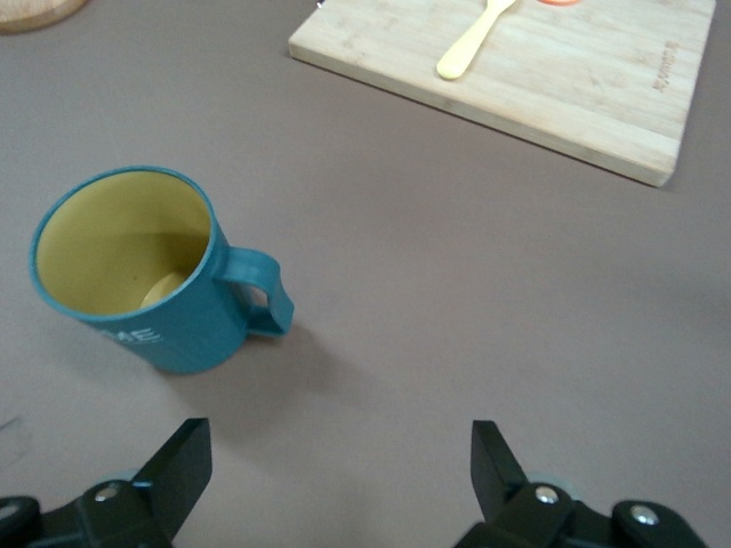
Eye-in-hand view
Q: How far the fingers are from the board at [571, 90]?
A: approximately 33.8 cm
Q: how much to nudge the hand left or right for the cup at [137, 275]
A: left 13.2 cm
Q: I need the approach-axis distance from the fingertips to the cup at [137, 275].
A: approximately 11.1 cm
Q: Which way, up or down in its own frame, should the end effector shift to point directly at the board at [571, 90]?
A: up
